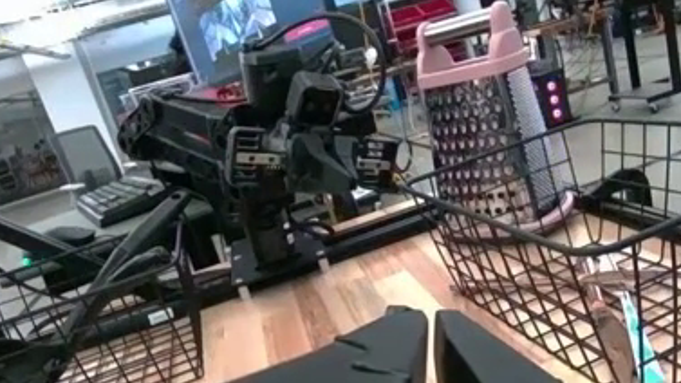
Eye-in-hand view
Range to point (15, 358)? approx. 582 mm
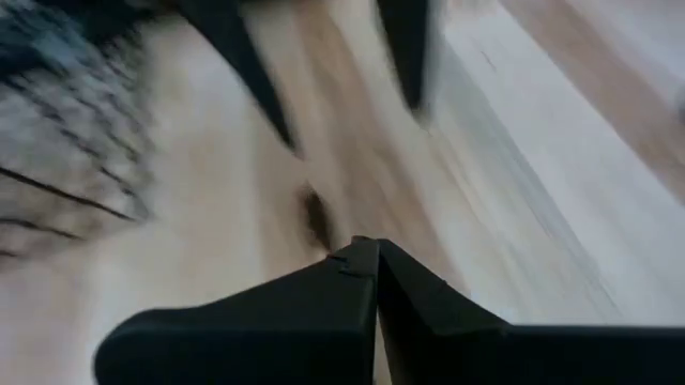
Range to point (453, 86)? approx. 197 mm
